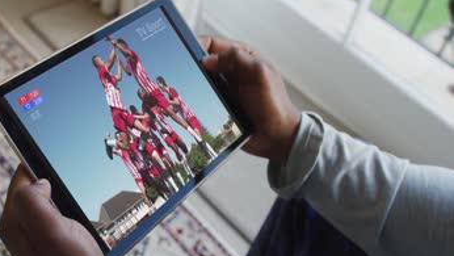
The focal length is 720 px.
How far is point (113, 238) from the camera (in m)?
0.657
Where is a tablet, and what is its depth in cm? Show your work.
Position in the image: (121, 122)
Edges: (40, 177), (202, 54)
Apparent span = √((202 - 40)² + (177 - 54)²) = 203 px
Physical span ≈ 19.5 cm
Depth = focal length × physical span / apparent span = 720 × 19.5 / 203 = 69.2 cm
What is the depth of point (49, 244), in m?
0.614
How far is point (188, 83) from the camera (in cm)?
74.5
